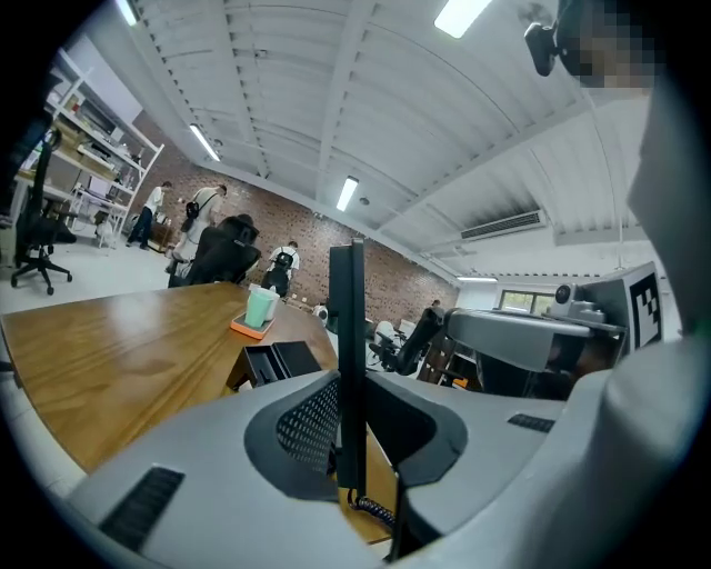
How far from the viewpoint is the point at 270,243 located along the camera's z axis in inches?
154.88

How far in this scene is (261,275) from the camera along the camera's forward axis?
3.839 m

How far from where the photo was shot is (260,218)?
386.6cm

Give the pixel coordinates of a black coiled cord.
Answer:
[372,512]

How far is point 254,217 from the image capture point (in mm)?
3825
